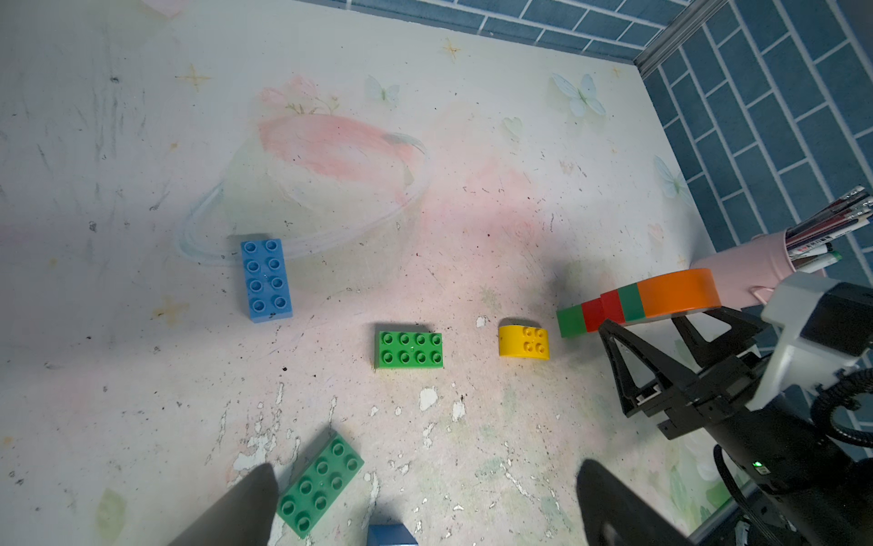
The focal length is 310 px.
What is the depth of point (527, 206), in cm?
41.8
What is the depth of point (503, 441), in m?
0.320
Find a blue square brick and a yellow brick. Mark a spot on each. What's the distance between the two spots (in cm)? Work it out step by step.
Blue square brick: at (262, 253), depth ≈ 26.2 cm
Yellow brick: at (523, 340), depth ≈ 33.8 cm
Difference in the image plane ≈ 25.9 cm
Depth difference = 33.8 − 26.2 = 7.6 cm
Total distance = √(difference in the image plane² + depth difference²) = √(25.9² + 7.6²) = 27.0 cm
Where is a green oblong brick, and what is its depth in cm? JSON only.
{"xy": [629, 292], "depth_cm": 29.0}
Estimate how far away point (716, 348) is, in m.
0.288
